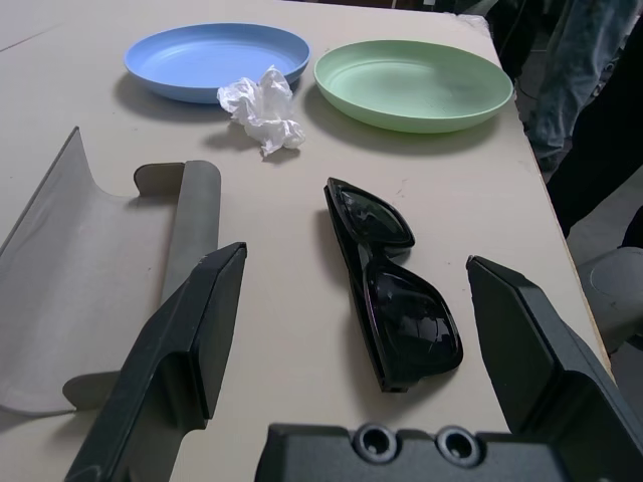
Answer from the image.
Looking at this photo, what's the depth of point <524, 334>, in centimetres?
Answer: Around 9.0 cm
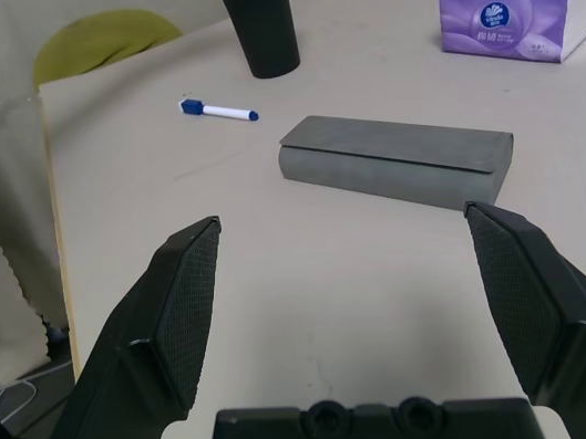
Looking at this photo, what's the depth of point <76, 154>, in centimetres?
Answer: Around 49.0 cm
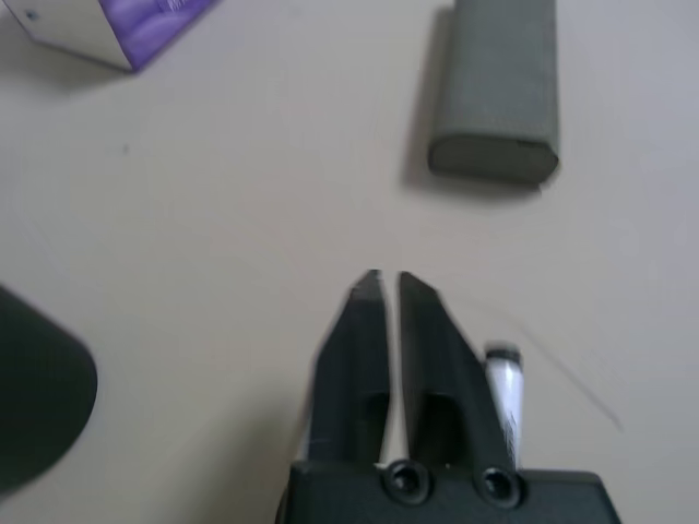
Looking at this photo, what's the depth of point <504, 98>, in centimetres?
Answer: Around 21.9 cm
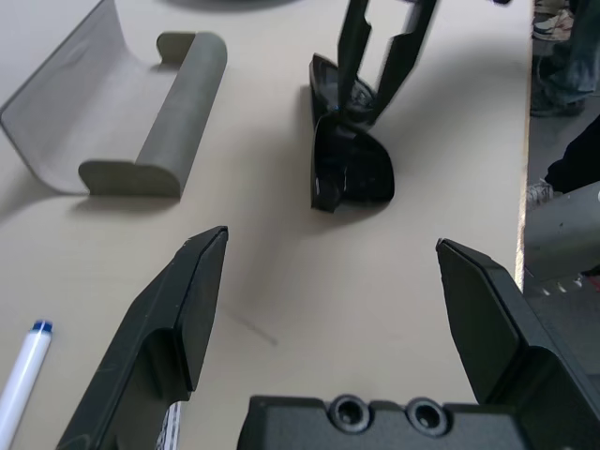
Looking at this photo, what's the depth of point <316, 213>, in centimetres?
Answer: Around 22.4 cm
